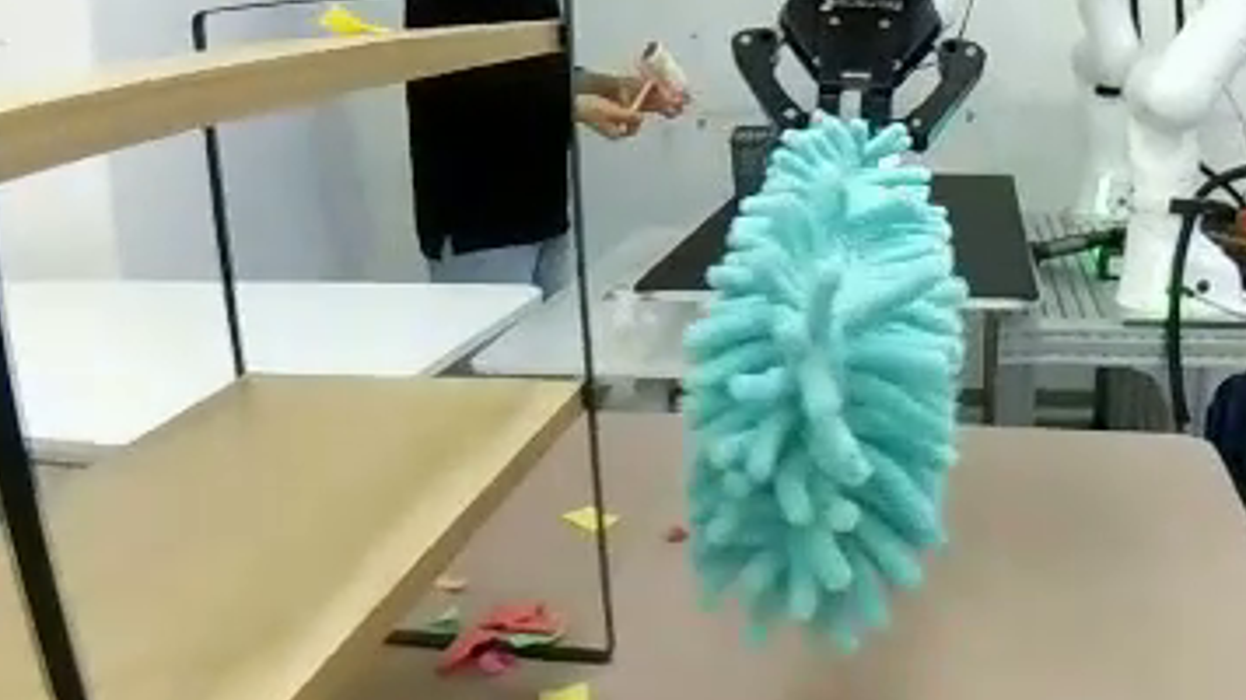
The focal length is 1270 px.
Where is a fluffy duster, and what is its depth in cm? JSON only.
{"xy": [831, 341], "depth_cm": 27.9}
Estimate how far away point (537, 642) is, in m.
0.700
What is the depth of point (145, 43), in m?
1.941
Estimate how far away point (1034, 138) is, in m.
3.106
